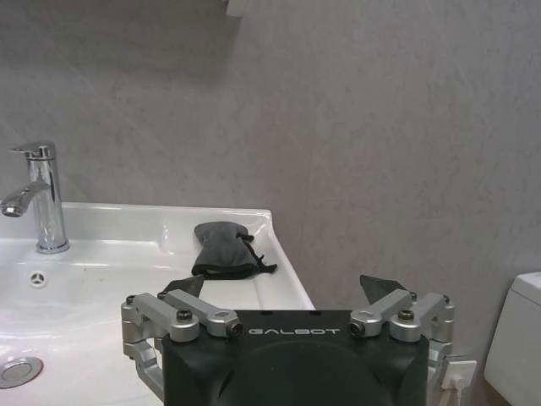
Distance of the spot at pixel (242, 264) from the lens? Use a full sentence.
The depth at the spot at pixel (242, 264) is 21.3 in.
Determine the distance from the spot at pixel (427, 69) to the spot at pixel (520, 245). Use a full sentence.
Taking depth into account, the spot at pixel (427, 69) and the spot at pixel (520, 245) are 20.8 in apart.
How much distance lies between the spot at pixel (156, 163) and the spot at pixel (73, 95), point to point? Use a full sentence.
The estimated distance from the spot at pixel (73, 95) to the spot at pixel (156, 163) is 7.2 in.
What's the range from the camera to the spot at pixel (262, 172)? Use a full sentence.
The z-distance from the camera to the spot at pixel (262, 172) is 27.0 in.
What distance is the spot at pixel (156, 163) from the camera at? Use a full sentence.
The spot at pixel (156, 163) sits 25.2 in from the camera.
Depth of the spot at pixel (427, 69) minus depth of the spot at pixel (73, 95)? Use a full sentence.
The spot at pixel (427, 69) is farther from the camera than the spot at pixel (73, 95) by 3.9 in.
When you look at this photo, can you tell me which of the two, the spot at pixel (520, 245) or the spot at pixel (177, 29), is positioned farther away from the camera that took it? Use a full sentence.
As for the spot at pixel (520, 245) and the spot at pixel (177, 29), the farther away is the spot at pixel (520, 245).
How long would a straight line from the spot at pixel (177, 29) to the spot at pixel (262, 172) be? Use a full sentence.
distance from the spot at pixel (177, 29) to the spot at pixel (262, 172) is roughly 12.0 in
